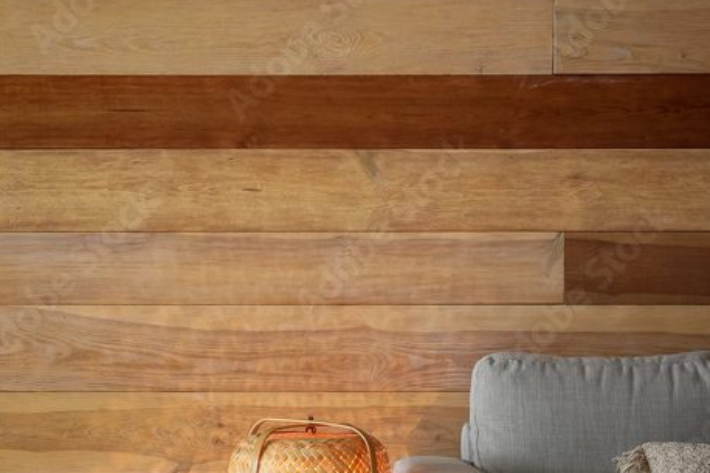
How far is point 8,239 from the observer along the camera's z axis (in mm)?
2723

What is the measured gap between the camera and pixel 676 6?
2971 millimetres

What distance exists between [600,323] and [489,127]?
556 millimetres

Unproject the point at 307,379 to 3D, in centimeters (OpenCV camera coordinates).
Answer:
(-12, 35, 282)

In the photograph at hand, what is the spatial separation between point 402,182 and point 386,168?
0.17 ft

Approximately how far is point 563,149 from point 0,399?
4.93 feet

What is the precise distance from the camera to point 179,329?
2775 mm

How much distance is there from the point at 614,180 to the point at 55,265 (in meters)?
1.39

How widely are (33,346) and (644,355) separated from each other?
1.49 meters

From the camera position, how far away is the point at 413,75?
288cm

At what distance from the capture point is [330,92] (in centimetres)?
285

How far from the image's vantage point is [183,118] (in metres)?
2.80

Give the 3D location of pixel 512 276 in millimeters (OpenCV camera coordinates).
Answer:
(381, 100, 2900)

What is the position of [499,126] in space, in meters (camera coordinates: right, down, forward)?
(0.35, -0.27, 2.91)

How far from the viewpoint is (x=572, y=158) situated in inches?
115

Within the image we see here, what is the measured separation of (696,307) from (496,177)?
1.93 feet

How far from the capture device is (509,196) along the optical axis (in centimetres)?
291

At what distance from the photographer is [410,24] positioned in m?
2.88
